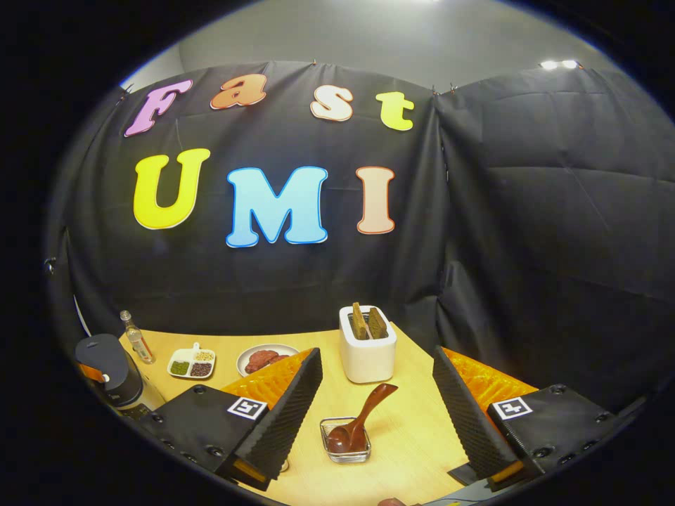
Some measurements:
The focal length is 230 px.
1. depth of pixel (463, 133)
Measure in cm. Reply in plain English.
The range from the camera to pixel (463, 133) is 84.7 cm.
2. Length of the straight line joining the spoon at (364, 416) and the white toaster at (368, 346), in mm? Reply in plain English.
Measured point to point, the spoon at (364, 416) and the white toaster at (368, 346) are 210 mm apart.
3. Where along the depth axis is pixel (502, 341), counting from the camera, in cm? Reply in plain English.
Looking through the camera, pixel (502, 341) is about 66.0 cm away.
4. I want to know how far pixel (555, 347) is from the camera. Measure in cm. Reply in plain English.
From where the picture was taken, pixel (555, 347) is about 44.1 cm away.
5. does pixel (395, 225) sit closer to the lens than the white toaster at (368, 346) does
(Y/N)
N
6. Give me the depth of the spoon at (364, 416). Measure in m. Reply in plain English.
The spoon at (364, 416) sits 0.267 m from the camera.
